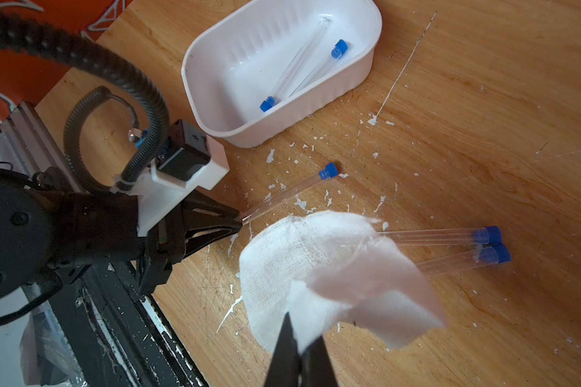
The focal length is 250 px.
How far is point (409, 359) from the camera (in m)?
0.24
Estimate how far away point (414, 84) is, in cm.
32.2
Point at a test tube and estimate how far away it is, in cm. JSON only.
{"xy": [329, 171], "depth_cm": 31.3}
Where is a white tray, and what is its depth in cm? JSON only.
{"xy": [237, 59], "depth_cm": 39.1}
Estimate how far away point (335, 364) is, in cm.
25.7
